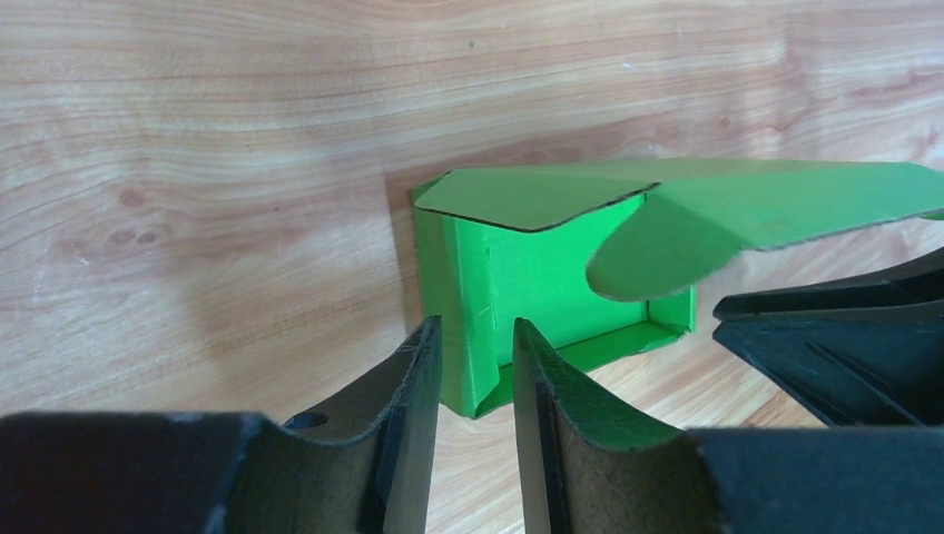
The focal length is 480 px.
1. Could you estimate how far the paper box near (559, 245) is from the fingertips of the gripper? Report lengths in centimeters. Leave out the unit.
7.7
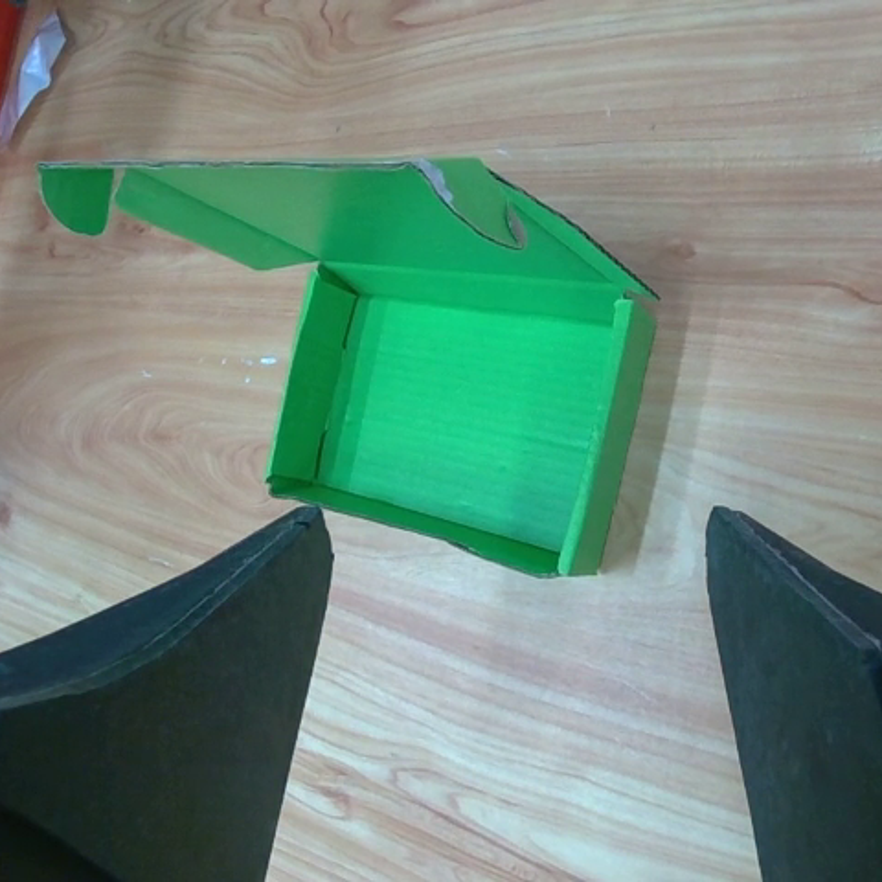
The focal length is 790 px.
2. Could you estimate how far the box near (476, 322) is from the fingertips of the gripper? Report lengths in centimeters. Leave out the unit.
13.9
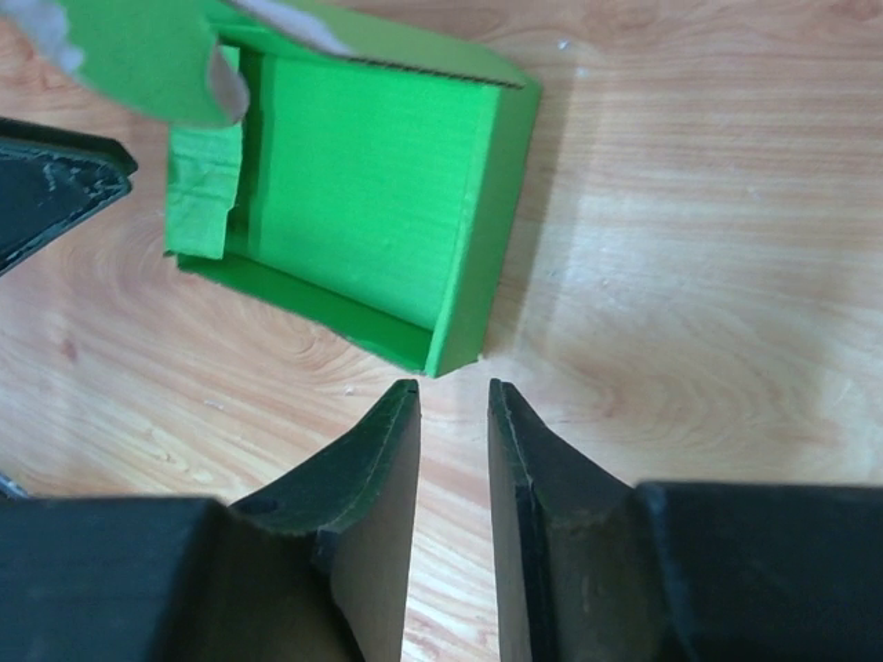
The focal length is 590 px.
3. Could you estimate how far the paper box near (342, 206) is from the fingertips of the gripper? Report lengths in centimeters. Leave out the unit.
8.4
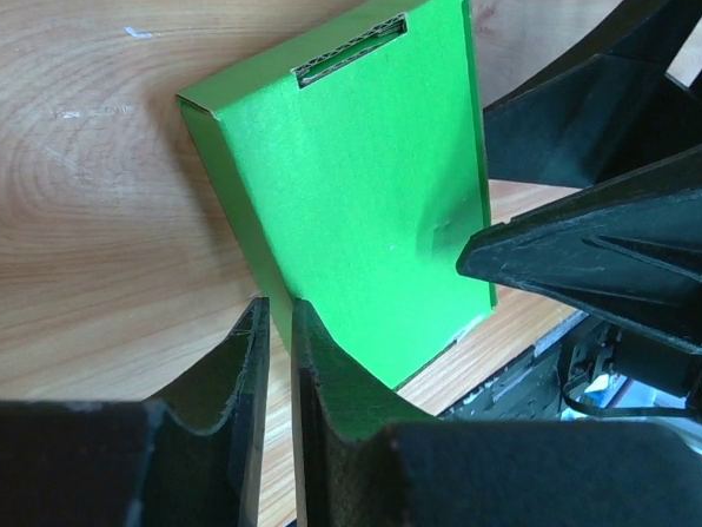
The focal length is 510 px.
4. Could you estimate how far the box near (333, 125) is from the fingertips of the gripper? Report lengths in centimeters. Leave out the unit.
5.4
